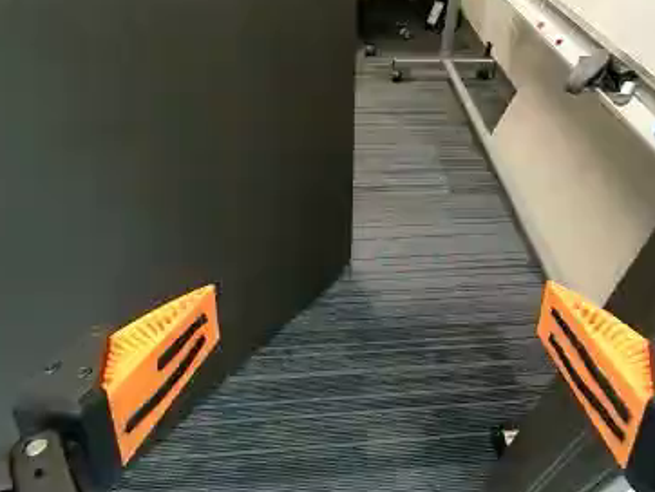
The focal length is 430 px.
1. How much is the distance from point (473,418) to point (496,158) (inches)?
Estimated: 38.0 in.
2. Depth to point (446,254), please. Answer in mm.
Somewhere near 1398 mm.
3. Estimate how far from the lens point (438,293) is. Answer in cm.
130.4 cm or so.
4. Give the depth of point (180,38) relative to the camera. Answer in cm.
It's roughly 60.9 cm from the lens.
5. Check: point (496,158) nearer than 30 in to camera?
No
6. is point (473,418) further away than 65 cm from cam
Yes
